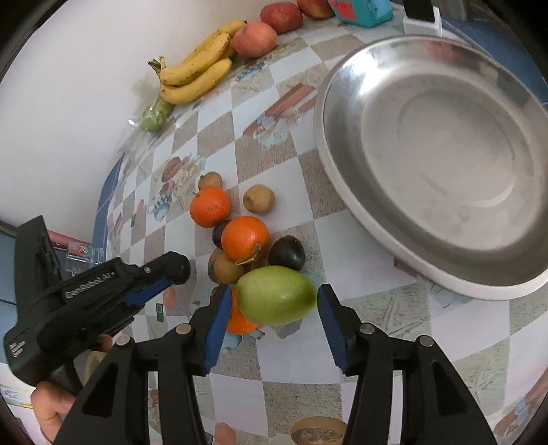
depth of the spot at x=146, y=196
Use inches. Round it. Its depth is about 13 inches.
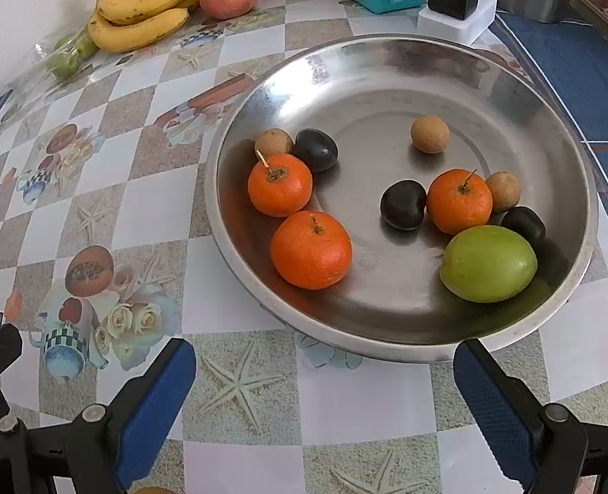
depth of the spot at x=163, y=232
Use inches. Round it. Its depth is about 9 inches.
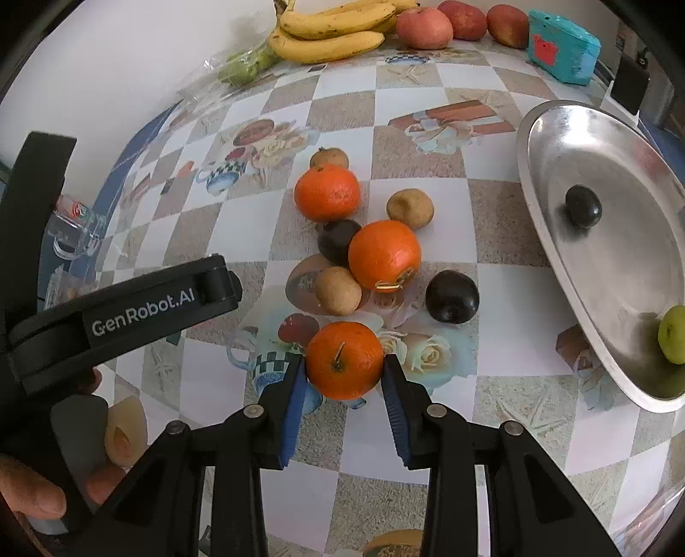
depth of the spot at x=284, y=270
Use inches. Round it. Its depth is about 7 inches.
